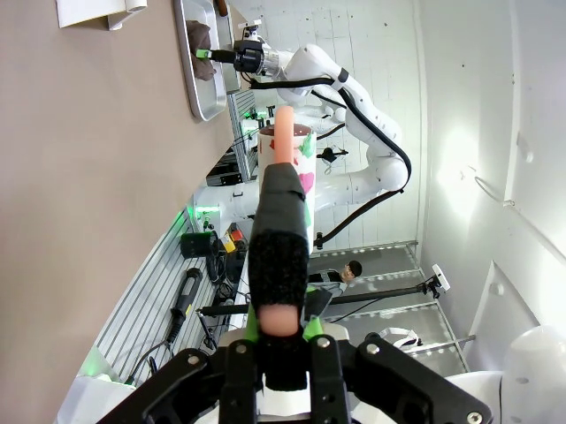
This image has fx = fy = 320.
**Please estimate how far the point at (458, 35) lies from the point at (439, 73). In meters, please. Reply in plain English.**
From the point at (458, 35) to the point at (439, 73) it is 0.715 meters.

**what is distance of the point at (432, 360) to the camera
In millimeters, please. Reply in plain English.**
The point at (432, 360) has a depth from the camera of 2780 millimeters.

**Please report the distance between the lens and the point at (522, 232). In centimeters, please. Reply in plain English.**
The estimated depth of the point at (522, 232) from the camera is 203.5 centimeters.

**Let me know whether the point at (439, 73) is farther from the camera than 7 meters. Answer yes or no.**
no

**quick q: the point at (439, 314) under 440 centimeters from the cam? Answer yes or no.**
yes

